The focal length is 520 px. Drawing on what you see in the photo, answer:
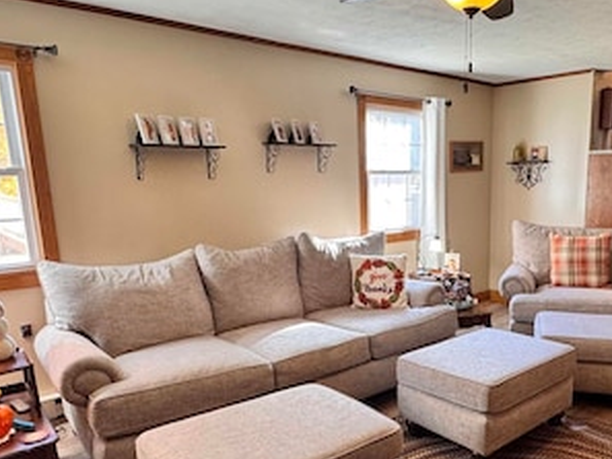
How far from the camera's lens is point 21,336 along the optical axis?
308 centimetres

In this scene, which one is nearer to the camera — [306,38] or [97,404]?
[97,404]

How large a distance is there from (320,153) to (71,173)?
171 cm

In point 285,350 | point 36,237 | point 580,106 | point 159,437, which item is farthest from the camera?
point 580,106

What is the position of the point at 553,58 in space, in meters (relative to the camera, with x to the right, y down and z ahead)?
(1.97, -1.33, 4.03)

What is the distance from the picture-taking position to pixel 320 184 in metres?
4.14

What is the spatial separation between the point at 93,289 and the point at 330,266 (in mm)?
1402

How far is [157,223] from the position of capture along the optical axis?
3.47 meters

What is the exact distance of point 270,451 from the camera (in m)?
1.66

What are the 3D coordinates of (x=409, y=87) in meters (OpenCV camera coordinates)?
(0.95, -1.22, 4.65)

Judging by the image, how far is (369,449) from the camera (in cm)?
171

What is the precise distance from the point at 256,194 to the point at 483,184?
2.62 metres

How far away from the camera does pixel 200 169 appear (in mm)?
3612

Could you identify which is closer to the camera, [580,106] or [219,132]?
[219,132]

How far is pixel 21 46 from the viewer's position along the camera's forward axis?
3058mm

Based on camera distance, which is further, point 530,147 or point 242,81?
point 530,147

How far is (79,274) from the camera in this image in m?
2.87

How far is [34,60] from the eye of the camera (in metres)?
3.10

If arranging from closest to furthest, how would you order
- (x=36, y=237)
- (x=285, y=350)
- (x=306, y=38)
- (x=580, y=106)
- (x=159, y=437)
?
1. (x=159, y=437)
2. (x=285, y=350)
3. (x=36, y=237)
4. (x=306, y=38)
5. (x=580, y=106)

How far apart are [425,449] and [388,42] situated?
8.90 feet

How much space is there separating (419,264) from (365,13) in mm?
2405

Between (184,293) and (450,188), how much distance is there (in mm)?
2964

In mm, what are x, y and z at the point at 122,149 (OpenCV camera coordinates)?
(-1019, -441, 3342)
